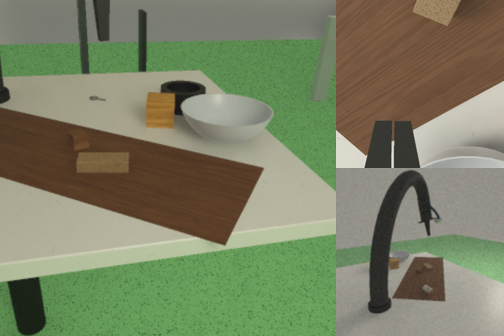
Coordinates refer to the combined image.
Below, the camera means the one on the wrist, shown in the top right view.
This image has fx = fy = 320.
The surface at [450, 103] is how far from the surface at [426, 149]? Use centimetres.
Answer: The distance is about 8.4 centimetres.
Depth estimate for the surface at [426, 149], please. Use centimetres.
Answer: Its depth is about 42.1 centimetres.
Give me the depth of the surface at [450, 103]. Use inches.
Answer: I'd estimate 14.7 inches.
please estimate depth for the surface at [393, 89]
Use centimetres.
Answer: Its depth is about 37.0 centimetres.
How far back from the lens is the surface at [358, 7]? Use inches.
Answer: I'd say 12.5 inches.
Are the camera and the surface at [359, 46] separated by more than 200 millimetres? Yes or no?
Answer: yes
